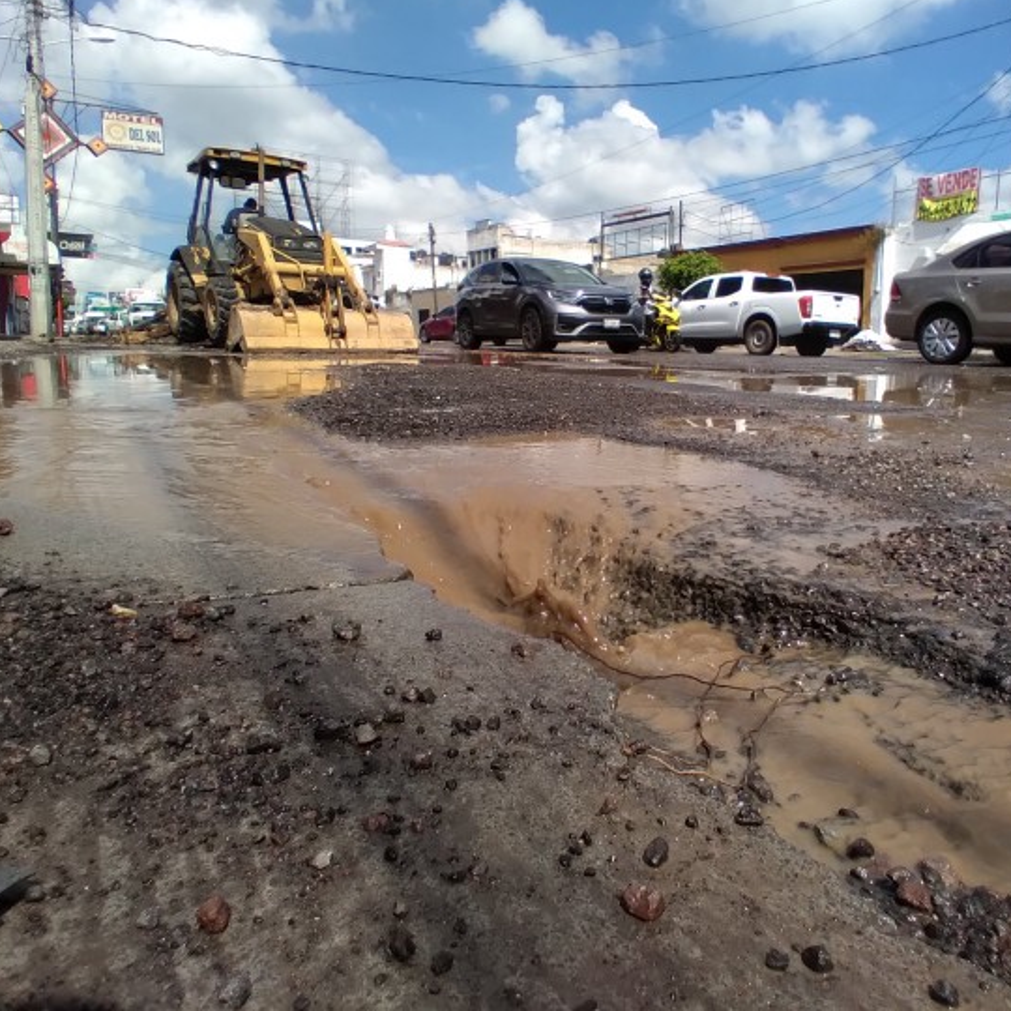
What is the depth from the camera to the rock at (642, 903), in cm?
128.6
